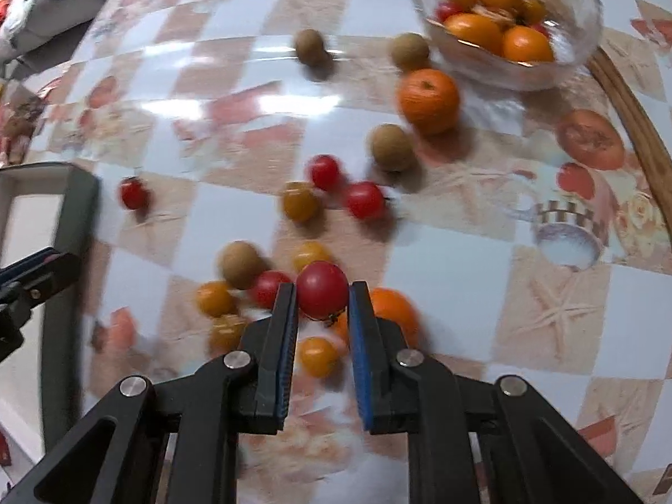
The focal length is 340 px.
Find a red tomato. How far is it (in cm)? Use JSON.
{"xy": [321, 284], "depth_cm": 11.7}
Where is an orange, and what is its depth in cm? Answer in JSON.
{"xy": [522, 42], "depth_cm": 15.4}
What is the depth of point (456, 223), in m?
0.173
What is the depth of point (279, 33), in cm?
24.5
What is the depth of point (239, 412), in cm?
6.1
